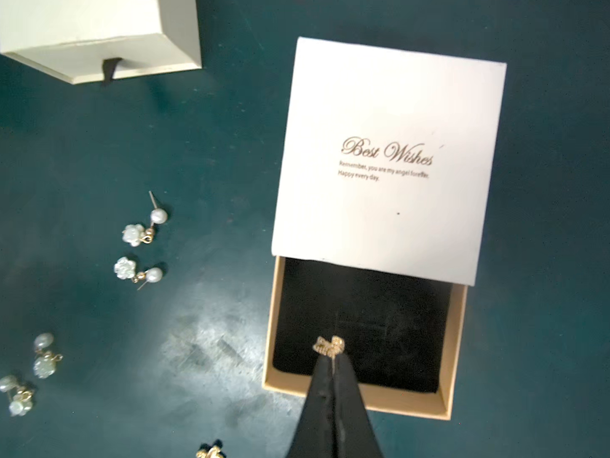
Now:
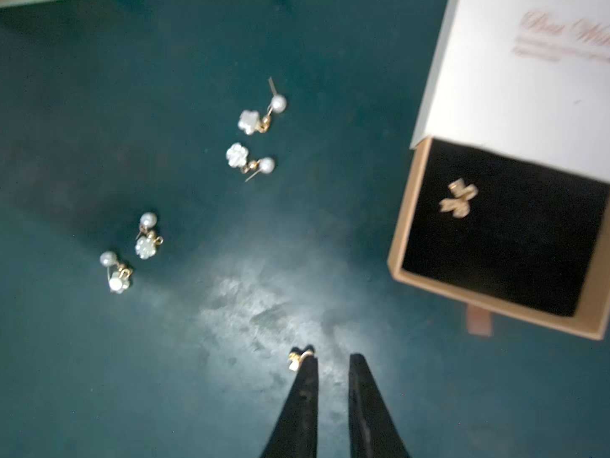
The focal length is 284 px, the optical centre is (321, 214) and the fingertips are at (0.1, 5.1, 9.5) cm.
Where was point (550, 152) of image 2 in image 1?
[381, 260]
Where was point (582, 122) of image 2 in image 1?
[405, 231]
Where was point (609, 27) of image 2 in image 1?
[416, 147]
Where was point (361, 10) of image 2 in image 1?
[228, 122]
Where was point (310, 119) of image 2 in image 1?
[193, 226]
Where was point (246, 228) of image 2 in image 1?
[143, 334]
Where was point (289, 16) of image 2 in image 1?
[164, 132]
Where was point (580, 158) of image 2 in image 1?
[408, 262]
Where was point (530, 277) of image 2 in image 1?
[395, 361]
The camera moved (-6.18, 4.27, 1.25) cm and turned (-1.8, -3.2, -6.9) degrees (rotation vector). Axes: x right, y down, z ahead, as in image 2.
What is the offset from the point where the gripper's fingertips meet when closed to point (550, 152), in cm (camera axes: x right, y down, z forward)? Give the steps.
In image 1: (381, 260)
Lens distortion: small
With the camera's turn undone = (381, 260) rotated by (1.8, 3.2, 6.9) degrees = (392, 259)
Parallax in x = 392 - 550 = -158 px
Pixels from centre = 392 - 321 = 71 px
Depth = (focal length * move right - pixels from centre * move ahead) / parallax = (284 * (-6.18) - 71 * 1.25) / (-158) = (-1755.12 - 88.75) / (-158) = -1843.87 / (-158) = 11.7 cm
Right of the camera ~ 9.4 cm
Down from the camera ~ -2.4 cm
From the fingertips = (right, down, depth) - fingertips = (9.4, -2.4, 11.7) - (0.1, 5.1, 9.5) = (9.3, -7.5, 2.2) cm
Would closing now pinch that exact spot? no
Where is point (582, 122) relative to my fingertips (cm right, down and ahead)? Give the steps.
In image 1: (405, 231)
Lens distortion: small
With the camera's turn undone = (405, 231) rotated by (1.8, 3.2, 6.9) degrees = (420, 233)
Parallax in x = 420 - 582 = -162 px
Pixels from centre = 420 - 321 = 99 px
Depth = (focal length * move right - pixels from centre * move ahead) / parallax = (284 * (-6.18) - 99 * 1.25) / (-162) = (-1755.12 - 123.75) / (-162) = -1878.87 / (-162) = 11.6 cm
Right of the camera ~ 10.7 cm
Down from the camera ~ -3.5 cm
From the fingertips = (right, down, depth) - fingertips = (10.7, -3.5, 11.6) - (0.1, 5.1, 9.5) = (10.6, -8.6, 2.1) cm
Would closing now pinch that exact spot? no
